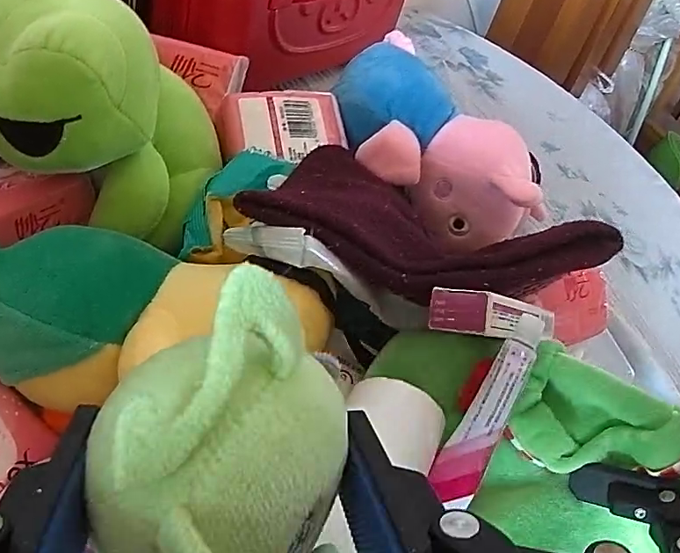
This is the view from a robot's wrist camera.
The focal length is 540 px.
The pale green one-eyed monster plush @ (218, 445) lies at roughly 8.0 cm from the camera.
Relative to the camera, the large frog plush @ (77, 84) sits at a depth of 20.5 cm.
The pink pig plush @ (464, 163) lies at roughly 36.3 cm from the camera.
Between point (446, 69) and point (329, 219), the one that comes first in depth is point (329, 219).
From the viewpoint of this photo, point (230, 483) is 7.9 cm away.
